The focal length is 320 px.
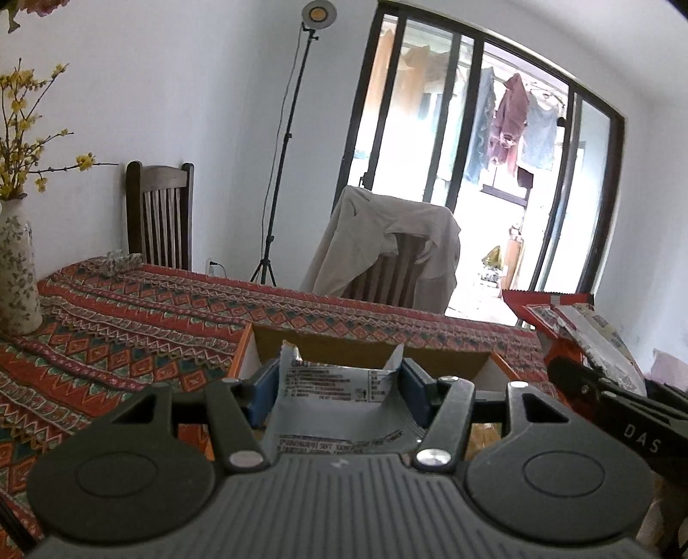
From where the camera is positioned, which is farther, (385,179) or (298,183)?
(385,179)

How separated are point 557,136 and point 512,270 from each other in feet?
5.87

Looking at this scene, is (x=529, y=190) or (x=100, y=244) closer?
(x=100, y=244)

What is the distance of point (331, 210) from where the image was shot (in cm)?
191.4

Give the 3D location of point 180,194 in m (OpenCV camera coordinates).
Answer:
(-0.568, -0.327, 1.001)

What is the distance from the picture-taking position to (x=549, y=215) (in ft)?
6.78

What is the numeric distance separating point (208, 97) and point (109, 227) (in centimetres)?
70.8

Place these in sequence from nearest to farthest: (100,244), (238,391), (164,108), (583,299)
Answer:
(238,391) → (583,299) → (100,244) → (164,108)

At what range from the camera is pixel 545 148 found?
2.50 metres

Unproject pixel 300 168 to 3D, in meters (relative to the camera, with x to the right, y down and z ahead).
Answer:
(-0.240, -0.689, 1.782)

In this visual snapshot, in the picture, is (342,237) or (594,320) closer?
(594,320)

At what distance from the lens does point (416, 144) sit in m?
1.97

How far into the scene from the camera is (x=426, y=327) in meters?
0.63

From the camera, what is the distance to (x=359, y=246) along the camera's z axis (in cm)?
119.5

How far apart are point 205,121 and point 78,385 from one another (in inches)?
45.68

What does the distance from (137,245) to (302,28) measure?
1458mm

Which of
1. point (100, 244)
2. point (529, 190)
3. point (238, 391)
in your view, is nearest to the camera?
point (238, 391)

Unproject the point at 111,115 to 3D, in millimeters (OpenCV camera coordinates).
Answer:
(-534, -397, 524)

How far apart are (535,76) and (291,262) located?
2787mm

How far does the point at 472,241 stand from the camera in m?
3.61

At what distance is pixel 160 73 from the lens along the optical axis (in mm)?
651

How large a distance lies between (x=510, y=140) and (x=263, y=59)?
7.265 feet

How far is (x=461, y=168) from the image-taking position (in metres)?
1.92
